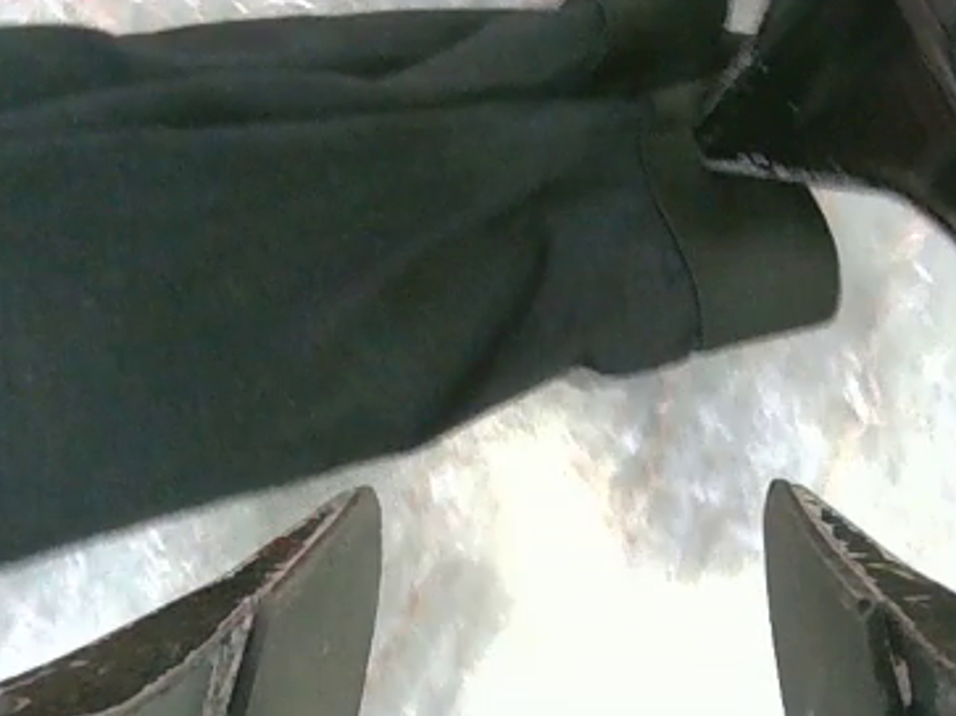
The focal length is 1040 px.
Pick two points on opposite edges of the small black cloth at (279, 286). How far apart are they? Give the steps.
True size ≈ 10.8 cm
Opposite edges: (206, 26), (330, 467)
Size in pixels = sqrt((330 - 206)^2 + (467 - 26)^2) = 458 px
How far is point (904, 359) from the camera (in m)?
0.278
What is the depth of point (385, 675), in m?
0.230
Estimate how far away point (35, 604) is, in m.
0.214
